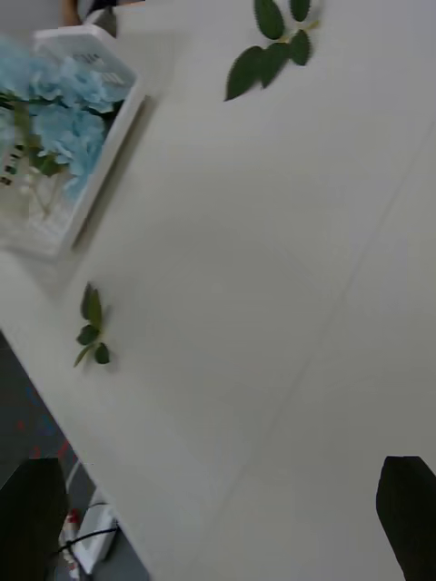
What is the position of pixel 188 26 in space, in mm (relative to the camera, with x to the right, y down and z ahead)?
(-41, -441, 586)

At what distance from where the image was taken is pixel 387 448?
281 millimetres

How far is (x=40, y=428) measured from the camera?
75.58 inches

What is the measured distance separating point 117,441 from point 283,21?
574mm

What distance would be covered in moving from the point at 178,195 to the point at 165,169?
62mm

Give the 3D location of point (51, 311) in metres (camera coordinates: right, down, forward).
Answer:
(-0.293, 0.036, 0.643)

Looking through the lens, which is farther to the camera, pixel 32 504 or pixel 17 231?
pixel 17 231

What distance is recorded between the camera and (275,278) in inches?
14.87

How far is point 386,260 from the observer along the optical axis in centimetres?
31.3

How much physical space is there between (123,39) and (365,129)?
60.6cm

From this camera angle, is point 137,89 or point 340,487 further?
point 137,89

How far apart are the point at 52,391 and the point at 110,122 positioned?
0.48 m

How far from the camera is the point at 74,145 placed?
557 mm

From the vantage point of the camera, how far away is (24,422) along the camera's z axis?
2.02 metres

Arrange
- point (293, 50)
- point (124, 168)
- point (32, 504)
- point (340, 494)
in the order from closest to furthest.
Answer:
1. point (32, 504)
2. point (340, 494)
3. point (293, 50)
4. point (124, 168)

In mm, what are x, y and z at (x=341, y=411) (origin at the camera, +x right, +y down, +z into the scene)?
(111, 104, 308)

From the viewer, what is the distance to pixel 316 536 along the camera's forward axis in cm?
29.7

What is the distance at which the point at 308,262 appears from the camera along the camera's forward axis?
14.11 inches

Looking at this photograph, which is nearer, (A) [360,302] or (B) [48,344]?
(A) [360,302]

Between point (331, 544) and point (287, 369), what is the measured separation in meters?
0.14

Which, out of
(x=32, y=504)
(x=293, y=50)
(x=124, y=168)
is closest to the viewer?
(x=32, y=504)

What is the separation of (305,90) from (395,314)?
0.28m

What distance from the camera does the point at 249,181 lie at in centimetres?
42.9
